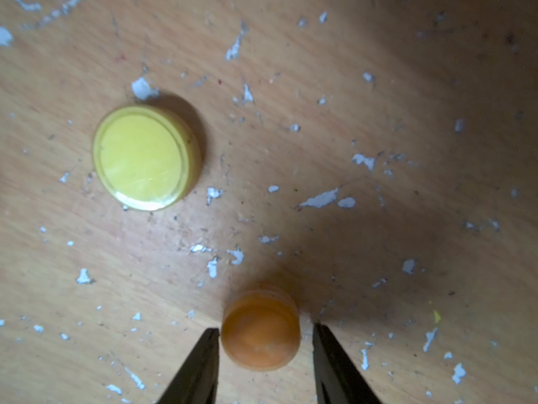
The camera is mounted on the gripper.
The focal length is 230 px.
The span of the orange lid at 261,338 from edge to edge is 3.1 cm.
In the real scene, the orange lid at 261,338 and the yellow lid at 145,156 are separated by 7.4 cm, point to point.
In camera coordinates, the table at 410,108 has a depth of 7.9 cm.
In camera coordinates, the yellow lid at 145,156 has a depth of 7.8 cm.
